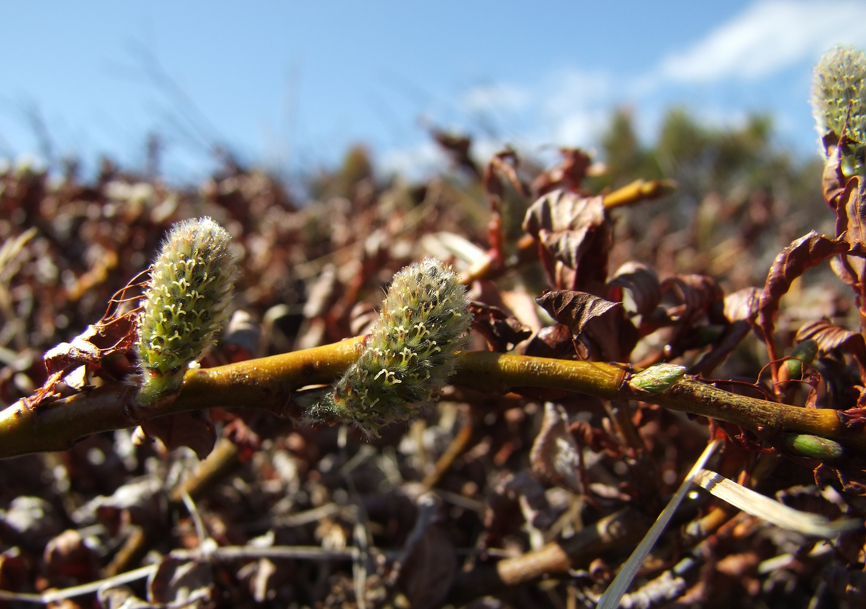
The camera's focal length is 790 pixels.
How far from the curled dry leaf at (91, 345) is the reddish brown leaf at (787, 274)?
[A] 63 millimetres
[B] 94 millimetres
B

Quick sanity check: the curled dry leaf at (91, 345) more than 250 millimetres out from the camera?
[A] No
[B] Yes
A

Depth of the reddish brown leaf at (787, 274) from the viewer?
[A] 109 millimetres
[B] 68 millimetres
A

